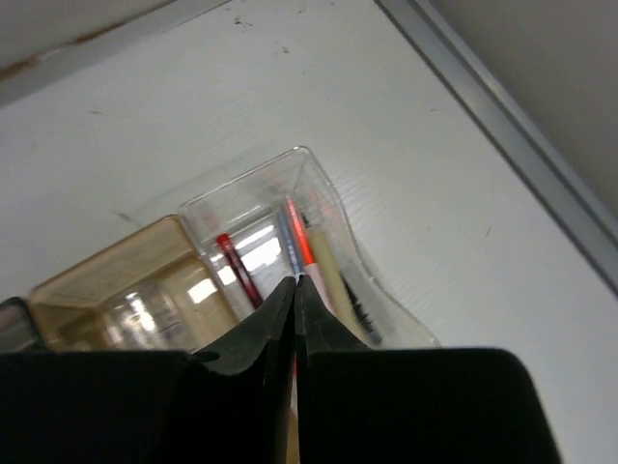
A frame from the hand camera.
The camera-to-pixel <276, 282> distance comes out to 0.26 m.
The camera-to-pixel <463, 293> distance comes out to 0.27 m.
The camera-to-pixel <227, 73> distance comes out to 0.29 m.
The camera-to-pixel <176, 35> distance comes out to 0.30 m.
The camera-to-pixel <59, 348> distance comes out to 0.18 m.
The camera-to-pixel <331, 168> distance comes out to 0.28 m.
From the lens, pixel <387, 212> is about 0.28 m away.
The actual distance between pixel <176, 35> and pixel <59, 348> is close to 0.24 m.
